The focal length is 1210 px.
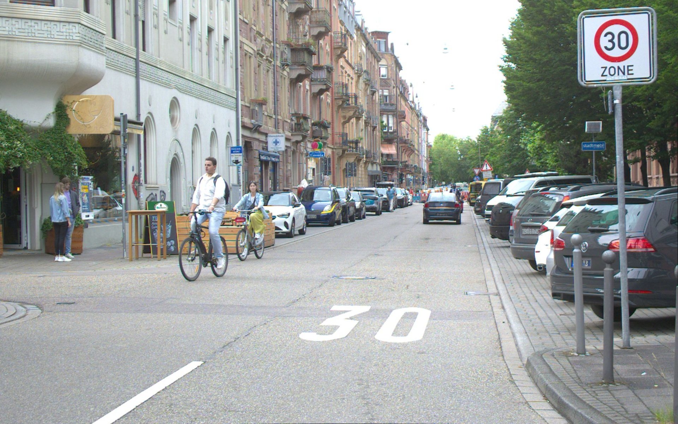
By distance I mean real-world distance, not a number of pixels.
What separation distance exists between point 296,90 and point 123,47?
102 ft

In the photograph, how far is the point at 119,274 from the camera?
72.4 feet

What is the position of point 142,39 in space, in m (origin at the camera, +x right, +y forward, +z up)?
(-5.46, 33.94, 4.69)

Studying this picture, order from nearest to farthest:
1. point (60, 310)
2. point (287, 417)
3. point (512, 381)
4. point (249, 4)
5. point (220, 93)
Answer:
point (287, 417), point (512, 381), point (60, 310), point (220, 93), point (249, 4)

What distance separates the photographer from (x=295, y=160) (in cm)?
6225

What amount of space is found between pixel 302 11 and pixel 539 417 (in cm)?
5745

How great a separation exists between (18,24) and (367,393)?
740 inches

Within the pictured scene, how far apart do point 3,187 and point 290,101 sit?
34.4m

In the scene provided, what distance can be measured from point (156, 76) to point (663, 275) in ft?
83.6

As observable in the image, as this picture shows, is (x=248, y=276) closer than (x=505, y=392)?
No

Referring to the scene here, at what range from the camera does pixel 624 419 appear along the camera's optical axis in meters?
7.57

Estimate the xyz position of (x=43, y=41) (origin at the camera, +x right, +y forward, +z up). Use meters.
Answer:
(-6.34, 26.17, 3.56)

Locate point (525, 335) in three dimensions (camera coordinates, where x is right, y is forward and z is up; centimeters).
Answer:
(203, 1300, -137)

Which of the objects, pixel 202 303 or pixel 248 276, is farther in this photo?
pixel 248 276

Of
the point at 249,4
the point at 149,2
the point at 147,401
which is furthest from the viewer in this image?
the point at 249,4

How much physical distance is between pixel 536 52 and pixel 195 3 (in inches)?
497

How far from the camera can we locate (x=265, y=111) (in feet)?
173

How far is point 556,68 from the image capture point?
43320mm

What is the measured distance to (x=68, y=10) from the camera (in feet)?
87.1

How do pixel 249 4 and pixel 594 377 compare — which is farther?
pixel 249 4

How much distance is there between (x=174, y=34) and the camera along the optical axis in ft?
124

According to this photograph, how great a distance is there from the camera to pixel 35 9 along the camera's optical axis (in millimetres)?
26036

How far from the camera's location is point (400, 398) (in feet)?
29.2
